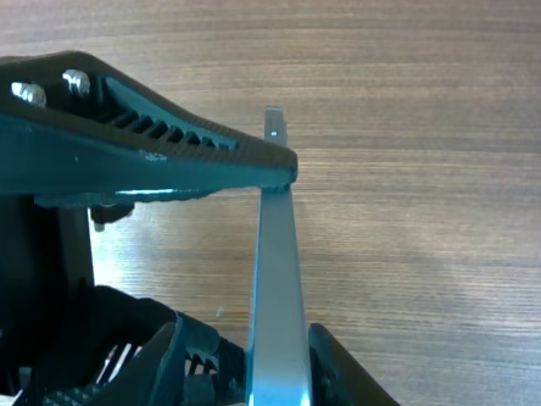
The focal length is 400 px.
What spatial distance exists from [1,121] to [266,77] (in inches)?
13.26

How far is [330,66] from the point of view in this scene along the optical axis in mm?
390

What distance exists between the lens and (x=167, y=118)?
11.0 centimetres

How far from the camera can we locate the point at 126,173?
0.082 meters

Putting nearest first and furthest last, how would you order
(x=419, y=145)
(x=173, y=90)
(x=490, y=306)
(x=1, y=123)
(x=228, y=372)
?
1. (x=1, y=123)
2. (x=228, y=372)
3. (x=490, y=306)
4. (x=419, y=145)
5. (x=173, y=90)

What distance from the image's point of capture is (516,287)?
1.047 ft

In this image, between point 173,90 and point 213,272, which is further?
point 173,90

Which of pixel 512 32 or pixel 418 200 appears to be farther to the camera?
pixel 512 32

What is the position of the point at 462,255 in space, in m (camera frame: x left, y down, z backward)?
(-0.154, 0.042, -0.328)

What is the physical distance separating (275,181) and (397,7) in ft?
1.280

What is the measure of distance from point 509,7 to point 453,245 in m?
0.261

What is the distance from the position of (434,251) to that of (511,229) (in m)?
0.066

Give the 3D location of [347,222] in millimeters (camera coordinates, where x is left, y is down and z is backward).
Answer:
(-64, 16, -337)

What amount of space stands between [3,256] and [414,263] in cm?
29.3

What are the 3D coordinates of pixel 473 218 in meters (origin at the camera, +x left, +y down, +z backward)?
(-0.167, 0.013, -0.338)

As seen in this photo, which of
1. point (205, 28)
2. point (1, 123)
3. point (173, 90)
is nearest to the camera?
point (1, 123)

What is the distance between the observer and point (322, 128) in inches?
14.47

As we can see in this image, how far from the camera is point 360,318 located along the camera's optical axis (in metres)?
0.312

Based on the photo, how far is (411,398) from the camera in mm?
294

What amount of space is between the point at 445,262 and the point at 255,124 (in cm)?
20.1

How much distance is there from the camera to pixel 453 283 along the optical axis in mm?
320

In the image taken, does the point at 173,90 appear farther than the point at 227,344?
Yes

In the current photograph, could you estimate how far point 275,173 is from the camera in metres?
0.100
